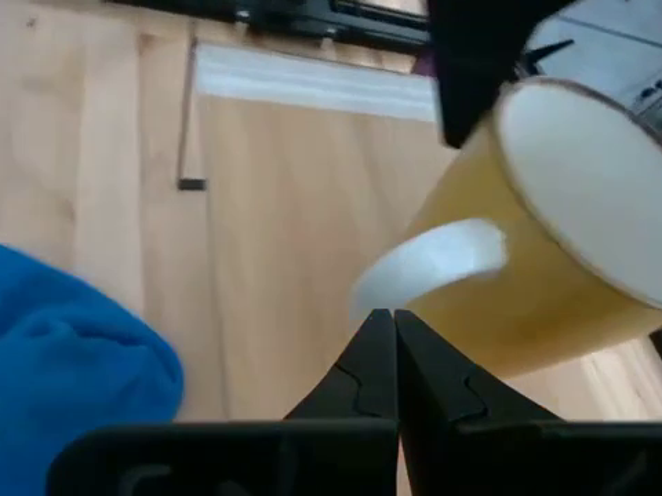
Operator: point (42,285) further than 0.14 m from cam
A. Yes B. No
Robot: A
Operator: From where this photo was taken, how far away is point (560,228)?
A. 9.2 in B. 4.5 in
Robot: B
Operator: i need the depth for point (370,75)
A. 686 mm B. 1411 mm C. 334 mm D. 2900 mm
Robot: C
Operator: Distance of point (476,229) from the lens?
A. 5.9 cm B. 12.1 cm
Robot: B
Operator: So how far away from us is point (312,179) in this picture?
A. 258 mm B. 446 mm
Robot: A
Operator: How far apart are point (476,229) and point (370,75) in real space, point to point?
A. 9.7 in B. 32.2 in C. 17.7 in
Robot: A
